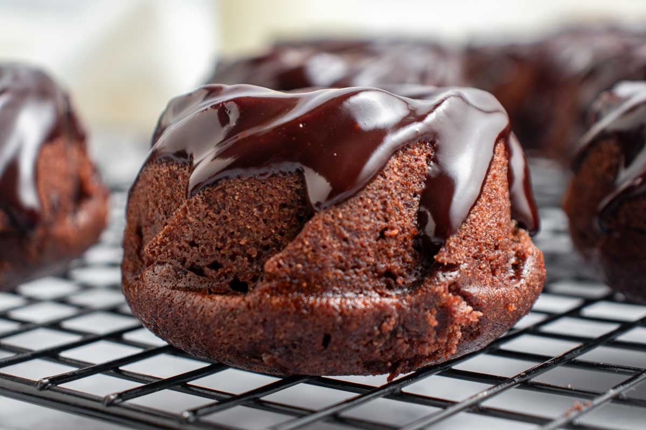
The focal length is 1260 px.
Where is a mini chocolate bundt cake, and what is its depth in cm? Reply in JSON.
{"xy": [332, 229], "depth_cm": 26.7}
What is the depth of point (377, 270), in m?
0.272
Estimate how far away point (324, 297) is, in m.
0.267
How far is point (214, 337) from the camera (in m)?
0.274
